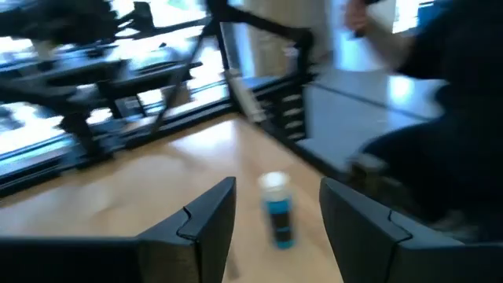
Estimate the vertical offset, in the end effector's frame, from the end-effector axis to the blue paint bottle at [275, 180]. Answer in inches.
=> down 3.0
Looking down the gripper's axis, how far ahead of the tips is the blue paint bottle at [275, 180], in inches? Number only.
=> 5.9
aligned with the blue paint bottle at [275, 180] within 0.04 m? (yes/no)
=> no
